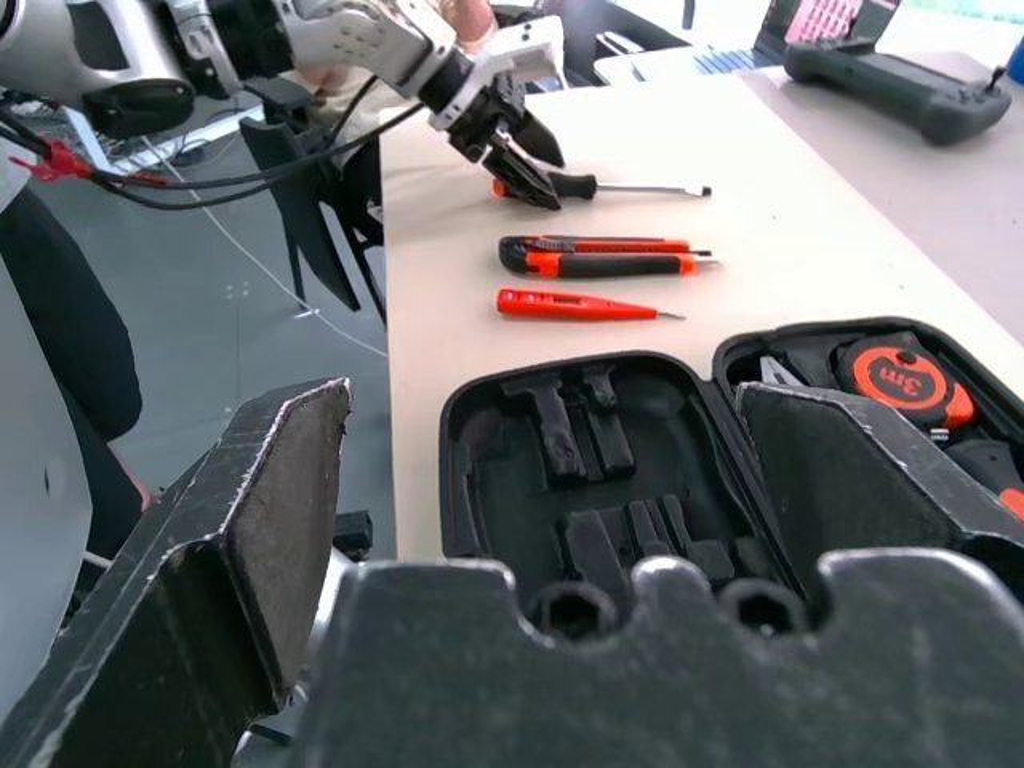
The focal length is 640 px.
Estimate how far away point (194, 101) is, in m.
0.389
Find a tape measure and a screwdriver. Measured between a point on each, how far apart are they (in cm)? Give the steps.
Tape measure: at (887, 368), depth ≈ 33.3 cm
Screwdriver: at (549, 304), depth ≈ 41.5 cm
Difference across the image ≈ 17.7 cm
Depth difference = 41.5 − 33.3 = 8.2 cm
Distance = √(difference across the image² + depth difference²) = √(17.7² + 8.2²) = 19.5 cm
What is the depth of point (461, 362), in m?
0.401
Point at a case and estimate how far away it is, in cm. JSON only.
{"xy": [584, 468], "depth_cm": 31.7}
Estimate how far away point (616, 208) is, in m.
0.511
